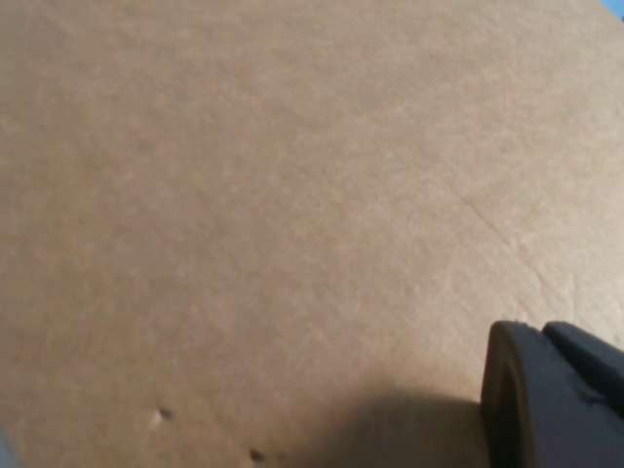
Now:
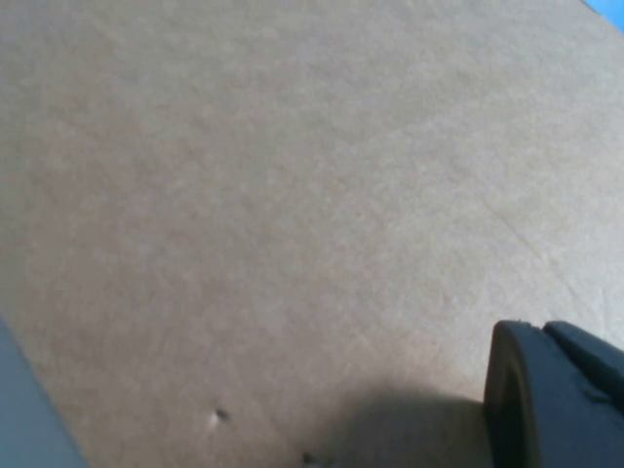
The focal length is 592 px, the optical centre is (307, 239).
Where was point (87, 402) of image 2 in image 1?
[23, 404]
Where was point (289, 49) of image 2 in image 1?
[251, 34]
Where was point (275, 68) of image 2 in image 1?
[236, 55]
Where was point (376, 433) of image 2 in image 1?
[328, 428]
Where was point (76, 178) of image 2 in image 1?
[20, 175]
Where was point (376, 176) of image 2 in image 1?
[339, 165]
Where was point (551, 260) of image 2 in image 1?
[520, 246]
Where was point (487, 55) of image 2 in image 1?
[461, 35]
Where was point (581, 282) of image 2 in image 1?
[551, 268]
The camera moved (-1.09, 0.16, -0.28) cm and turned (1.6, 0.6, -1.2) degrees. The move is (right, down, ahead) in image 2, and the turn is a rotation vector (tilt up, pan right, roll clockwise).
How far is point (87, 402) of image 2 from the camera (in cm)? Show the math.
Same point in image 1: (23, 404)
Lens distortion: small
Corrected for the turn = (23, 404) rotated by (-1.6, -0.6, 1.2) degrees = (9, 417)
Shift in x = 9 - 87 = -78 px
Pixels from centre = 9 - 307 = -298 px
Depth = (focal length × move right - pixels from centre × move ahead) / shift = (592 × (-1.09) - (-298) × (-0.28)) / (-78) = (-645.28 - 83.44) / (-78) = -728.72 / (-78) = 9.3 cm
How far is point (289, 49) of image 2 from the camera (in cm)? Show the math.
Same point in image 1: (251, 34)
Lens distortion: small
Corrected for the turn = (251, 34) rotated by (-1.6, -0.6, 1.2) degrees = (249, 51)
Shift in x = 249 - 289 = -40 px
Pixels from centre = 249 - 307 = -58 px
Depth = (focal length × move right - pixels from centre × move ahead) / shift = (592 × (-1.09) - (-58) × (-0.28)) / (-40) = (-645.28 - 16.24) / (-40) = -661.52 / (-40) = 16.5 cm
